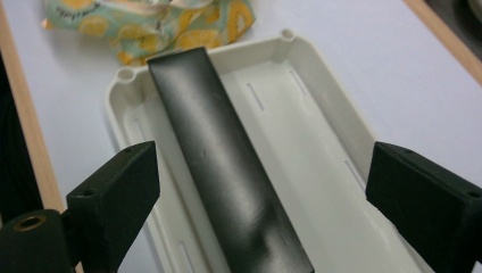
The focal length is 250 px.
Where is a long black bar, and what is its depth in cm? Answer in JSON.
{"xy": [227, 159], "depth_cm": 16.7}
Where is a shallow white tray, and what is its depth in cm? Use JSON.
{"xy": [318, 108], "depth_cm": 26.5}
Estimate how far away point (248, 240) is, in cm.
15.1
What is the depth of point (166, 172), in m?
0.214
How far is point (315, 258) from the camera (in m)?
0.207
